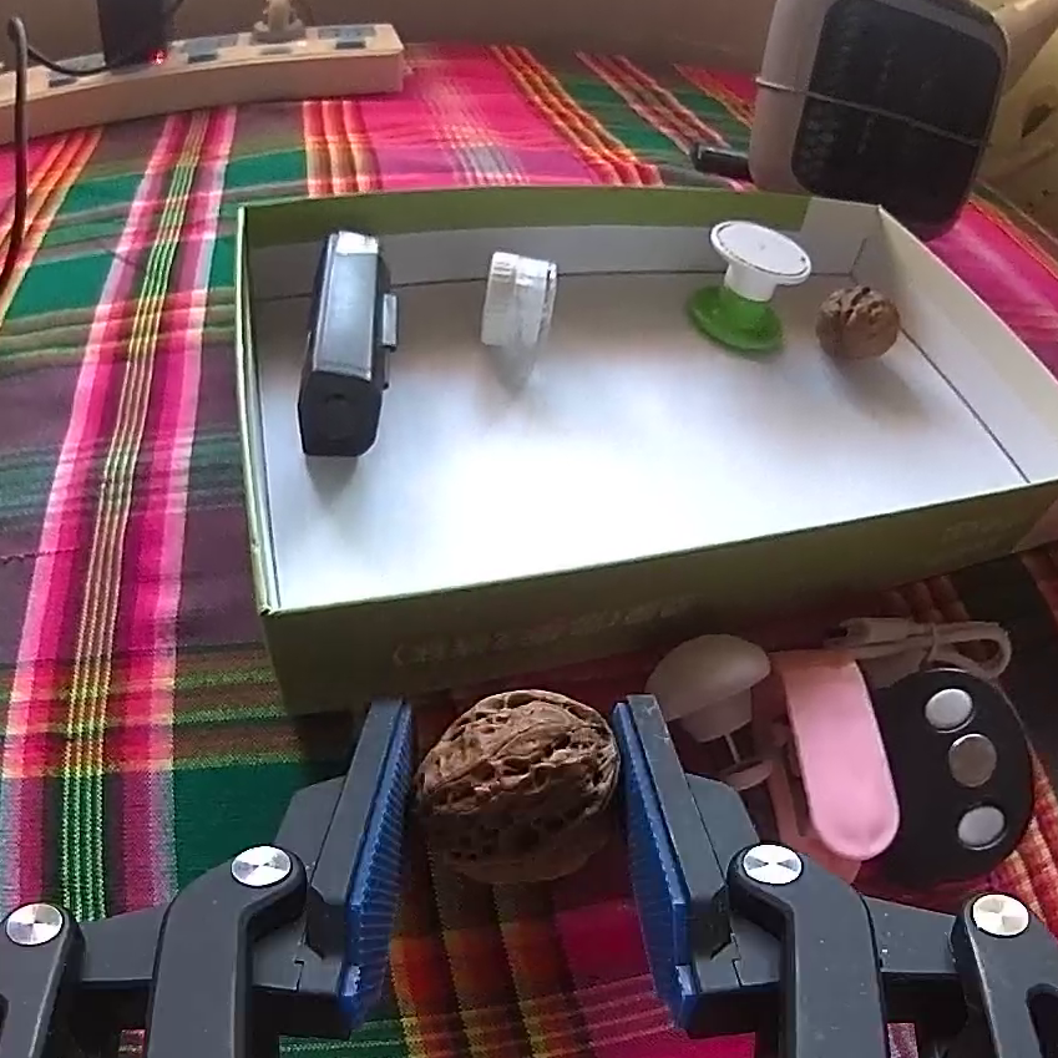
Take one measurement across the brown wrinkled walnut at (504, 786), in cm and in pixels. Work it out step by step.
Physical size: about 2.8 cm
Edges: (415, 786), (616, 786)
Apparent size = 616 - 415 = 201 px
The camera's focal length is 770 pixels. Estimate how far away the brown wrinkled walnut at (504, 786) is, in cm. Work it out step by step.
Depth = focal length * physical size / apparent size = 770 * 2.8 / 201 = 10.7 cm
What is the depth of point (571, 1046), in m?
0.110
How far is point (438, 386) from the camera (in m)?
0.209
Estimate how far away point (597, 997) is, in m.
0.116
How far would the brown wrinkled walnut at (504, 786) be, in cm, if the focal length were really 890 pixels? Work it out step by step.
Depth = focal length * physical size / apparent size = 890 * 2.8 / 201 = 12.4 cm
